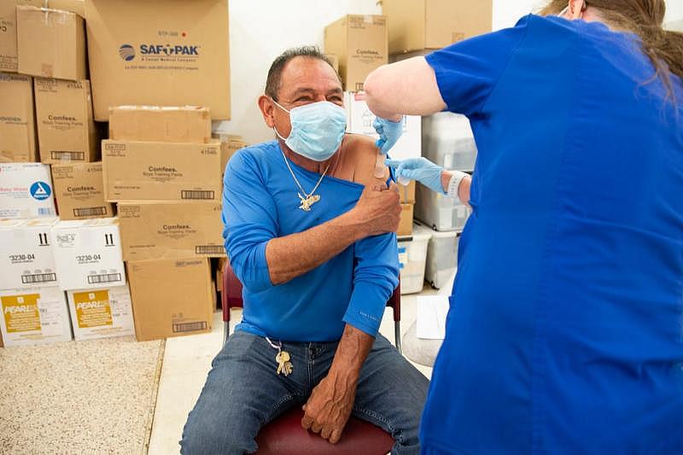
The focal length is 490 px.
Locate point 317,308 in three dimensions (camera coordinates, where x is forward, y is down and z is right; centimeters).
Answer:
(141, 23, -7)

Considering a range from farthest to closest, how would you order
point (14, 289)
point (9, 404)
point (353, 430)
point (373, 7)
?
point (373, 7) → point (14, 289) → point (9, 404) → point (353, 430)

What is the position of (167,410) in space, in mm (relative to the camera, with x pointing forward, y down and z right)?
(2090, 773, -735)

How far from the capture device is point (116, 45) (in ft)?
8.13

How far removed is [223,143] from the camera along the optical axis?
2762 millimetres

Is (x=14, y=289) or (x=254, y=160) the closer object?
(x=254, y=160)

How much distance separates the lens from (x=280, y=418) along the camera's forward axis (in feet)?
4.10

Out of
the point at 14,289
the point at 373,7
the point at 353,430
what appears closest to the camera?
the point at 353,430

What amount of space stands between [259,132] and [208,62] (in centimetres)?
71

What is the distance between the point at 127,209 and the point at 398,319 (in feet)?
4.97

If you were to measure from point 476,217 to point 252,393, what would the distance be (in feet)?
2.37

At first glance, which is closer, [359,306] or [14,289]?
[359,306]

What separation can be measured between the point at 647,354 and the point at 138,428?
73.5 inches

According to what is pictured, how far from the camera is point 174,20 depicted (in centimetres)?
249

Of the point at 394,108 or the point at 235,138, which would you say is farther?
the point at 235,138

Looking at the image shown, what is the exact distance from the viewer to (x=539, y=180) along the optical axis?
29.2 inches

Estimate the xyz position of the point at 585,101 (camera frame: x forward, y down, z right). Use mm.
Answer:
(716, -183, 354)

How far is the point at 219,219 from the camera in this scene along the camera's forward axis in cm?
254

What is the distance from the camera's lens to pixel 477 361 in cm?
82

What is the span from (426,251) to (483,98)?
2.50 m

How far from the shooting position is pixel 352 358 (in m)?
1.30

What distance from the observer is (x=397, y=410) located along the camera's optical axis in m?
1.23

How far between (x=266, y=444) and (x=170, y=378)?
132 cm
